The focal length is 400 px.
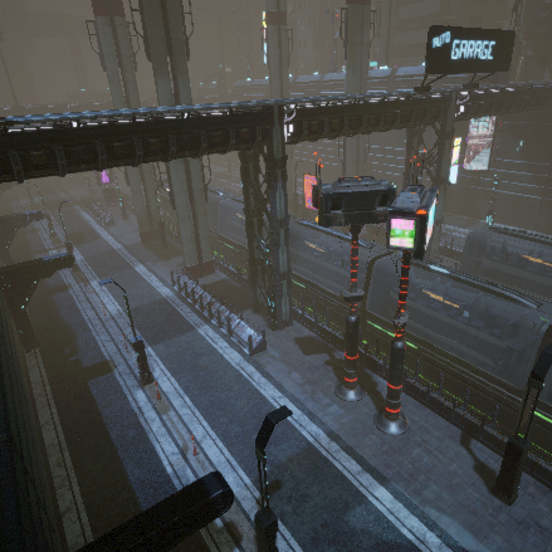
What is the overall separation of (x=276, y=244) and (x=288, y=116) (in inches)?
247

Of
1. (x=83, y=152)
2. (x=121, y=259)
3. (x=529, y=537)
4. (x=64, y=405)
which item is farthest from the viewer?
(x=121, y=259)

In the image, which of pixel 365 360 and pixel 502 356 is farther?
pixel 365 360

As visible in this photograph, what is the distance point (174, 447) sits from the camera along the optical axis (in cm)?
1603

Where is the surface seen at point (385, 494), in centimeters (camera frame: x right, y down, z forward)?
(373, 743, 1357)

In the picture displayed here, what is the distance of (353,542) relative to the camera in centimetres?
1221

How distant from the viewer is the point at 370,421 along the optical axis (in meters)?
16.6

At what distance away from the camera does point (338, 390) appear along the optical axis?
18202 millimetres

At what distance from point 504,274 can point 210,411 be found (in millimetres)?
18532

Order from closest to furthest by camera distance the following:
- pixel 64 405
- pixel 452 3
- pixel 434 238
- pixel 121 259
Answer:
pixel 64 405 < pixel 434 238 < pixel 121 259 < pixel 452 3

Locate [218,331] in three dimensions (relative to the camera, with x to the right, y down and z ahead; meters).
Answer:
(-3.35, 3.22, 23.55)

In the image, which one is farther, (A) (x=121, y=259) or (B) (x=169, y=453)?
(A) (x=121, y=259)

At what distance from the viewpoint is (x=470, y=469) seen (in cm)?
1424

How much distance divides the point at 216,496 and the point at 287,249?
14.5 m

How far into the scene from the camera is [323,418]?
16.9m

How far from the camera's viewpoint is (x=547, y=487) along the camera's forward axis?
1343 cm

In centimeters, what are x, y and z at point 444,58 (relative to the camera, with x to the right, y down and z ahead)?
(834, -1075, 1975)

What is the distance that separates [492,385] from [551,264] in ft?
24.9

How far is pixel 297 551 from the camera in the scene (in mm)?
12094

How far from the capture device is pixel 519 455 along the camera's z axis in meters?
12.1

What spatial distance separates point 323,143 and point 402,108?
33273 mm

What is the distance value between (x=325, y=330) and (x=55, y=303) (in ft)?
61.6

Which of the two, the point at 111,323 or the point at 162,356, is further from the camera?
the point at 111,323
